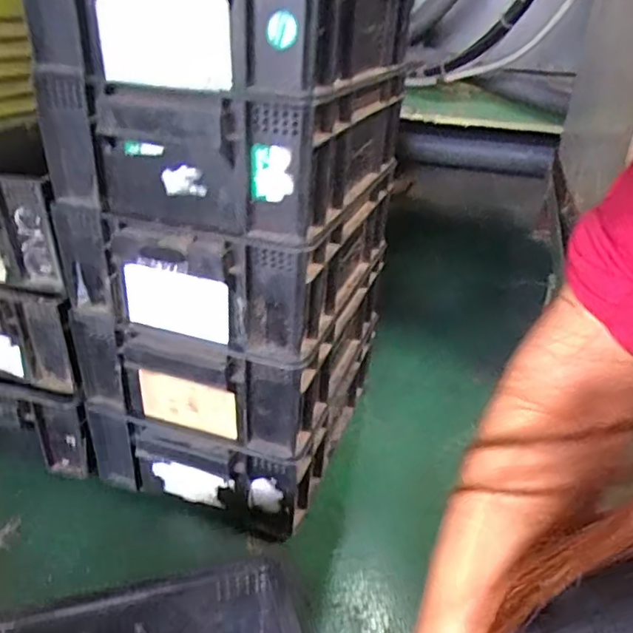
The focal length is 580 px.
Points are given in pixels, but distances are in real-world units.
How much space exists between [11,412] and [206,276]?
32.0cm

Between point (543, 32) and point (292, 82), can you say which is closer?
point (292, 82)

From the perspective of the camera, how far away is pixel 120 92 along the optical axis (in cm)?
43.7

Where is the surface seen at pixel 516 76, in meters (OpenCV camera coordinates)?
(0.556, -0.666, 1.604)

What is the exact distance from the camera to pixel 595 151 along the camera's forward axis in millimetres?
981

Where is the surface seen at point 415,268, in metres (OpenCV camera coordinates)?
(0.270, -0.129, 1.568)

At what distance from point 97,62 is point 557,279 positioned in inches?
31.77

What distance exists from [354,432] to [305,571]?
0.209 meters

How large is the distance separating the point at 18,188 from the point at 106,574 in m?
0.384

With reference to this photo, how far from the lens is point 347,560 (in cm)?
58.9

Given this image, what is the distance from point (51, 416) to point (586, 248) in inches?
22.40

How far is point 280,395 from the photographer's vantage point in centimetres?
53.0

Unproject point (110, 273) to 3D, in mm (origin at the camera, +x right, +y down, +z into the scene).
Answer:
(-185, -39, 519)

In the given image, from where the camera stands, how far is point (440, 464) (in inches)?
28.17

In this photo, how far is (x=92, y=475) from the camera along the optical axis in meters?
0.663

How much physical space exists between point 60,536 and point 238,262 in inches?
14.75

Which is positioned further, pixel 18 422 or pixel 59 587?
pixel 18 422

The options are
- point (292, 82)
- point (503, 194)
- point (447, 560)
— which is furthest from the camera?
point (503, 194)

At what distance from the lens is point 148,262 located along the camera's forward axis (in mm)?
485

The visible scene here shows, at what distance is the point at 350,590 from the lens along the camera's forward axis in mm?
559

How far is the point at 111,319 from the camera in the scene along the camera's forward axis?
21.97 inches

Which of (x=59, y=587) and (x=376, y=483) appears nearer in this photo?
(x=59, y=587)

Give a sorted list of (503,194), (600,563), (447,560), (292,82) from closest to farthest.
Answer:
1. (600,563)
2. (447,560)
3. (292,82)
4. (503,194)
